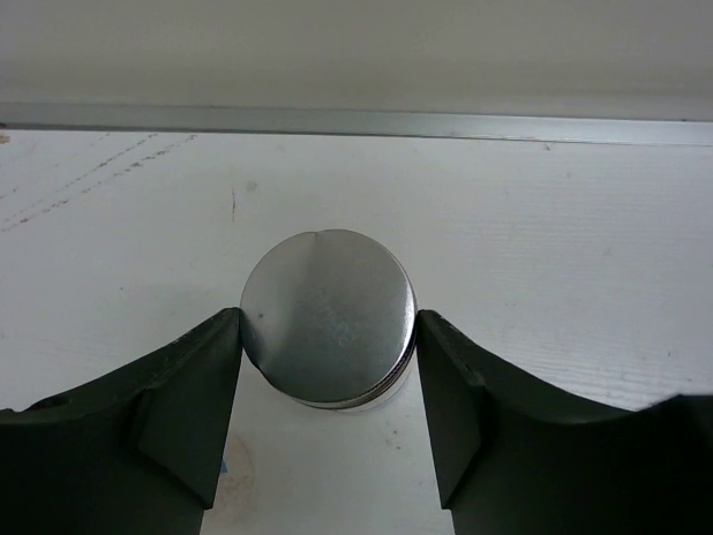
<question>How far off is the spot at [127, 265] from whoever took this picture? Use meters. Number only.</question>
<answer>0.325</answer>
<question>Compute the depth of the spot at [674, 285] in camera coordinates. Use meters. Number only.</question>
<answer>0.280</answer>
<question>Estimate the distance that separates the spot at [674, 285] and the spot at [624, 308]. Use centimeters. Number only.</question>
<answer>3.4</answer>
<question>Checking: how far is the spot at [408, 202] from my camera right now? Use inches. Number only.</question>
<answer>12.5</answer>
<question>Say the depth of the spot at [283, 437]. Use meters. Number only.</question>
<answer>0.275</answer>
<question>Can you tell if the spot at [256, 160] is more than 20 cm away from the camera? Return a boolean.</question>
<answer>true</answer>
